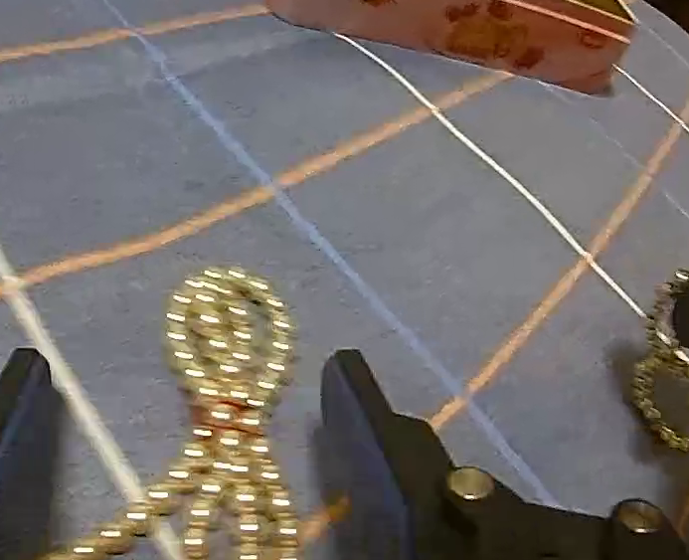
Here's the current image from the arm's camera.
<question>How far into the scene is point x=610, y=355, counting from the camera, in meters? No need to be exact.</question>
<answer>0.20 m</answer>
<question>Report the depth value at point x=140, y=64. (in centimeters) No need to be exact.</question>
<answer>20 cm</answer>
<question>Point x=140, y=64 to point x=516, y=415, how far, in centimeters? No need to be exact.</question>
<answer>17 cm</answer>
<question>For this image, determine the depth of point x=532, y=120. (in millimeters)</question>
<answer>271 mm</answer>
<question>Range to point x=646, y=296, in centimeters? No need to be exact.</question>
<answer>23 cm</answer>
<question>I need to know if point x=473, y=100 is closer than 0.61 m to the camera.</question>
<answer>yes</answer>
